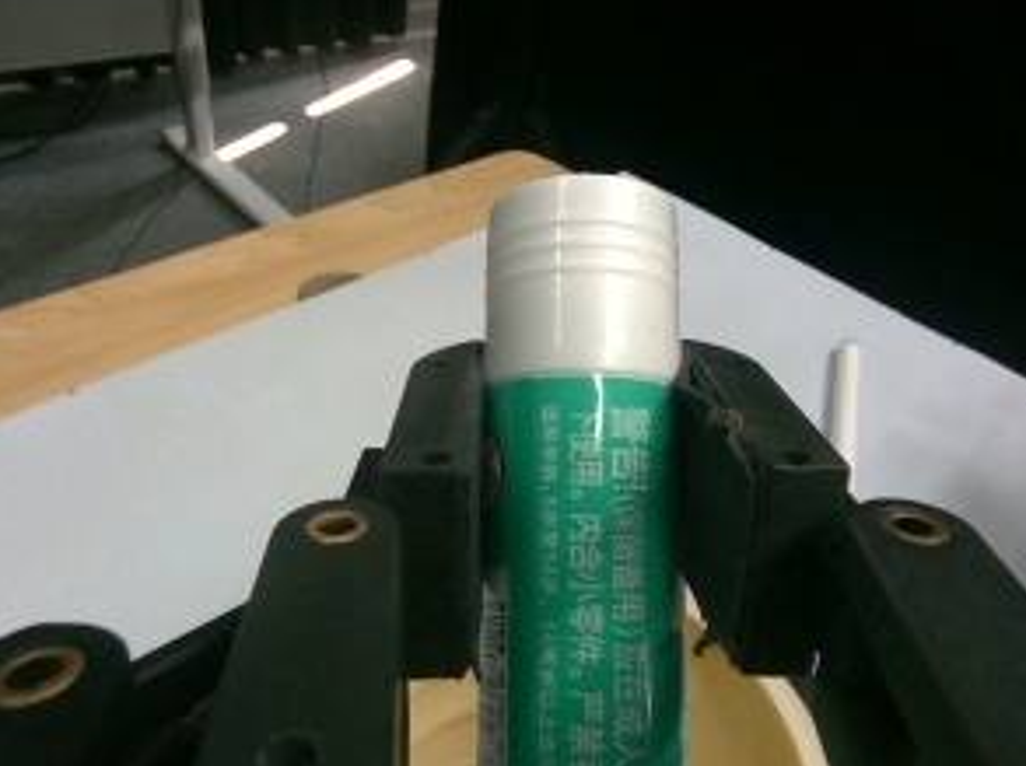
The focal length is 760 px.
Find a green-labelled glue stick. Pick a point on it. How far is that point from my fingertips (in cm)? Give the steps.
Where the fingertips would meet: at (572, 433), depth ≈ 11.4 cm
Green-labelled glue stick: at (583, 617), depth ≈ 8.6 cm
Forward = object depth − fingertip depth = 8.6 − 11.4 = -2.8 cm
Right of the fingertips ≈ -0.1 cm
Down from the fingertips ≈ 1.9 cm
Total distance = √(forward² + right² + down²) = √((-2.8)² + (-0.1)² + 1.9²) = 3.4 cm
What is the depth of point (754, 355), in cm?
41.6
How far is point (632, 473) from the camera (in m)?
0.089
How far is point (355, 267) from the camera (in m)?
0.454
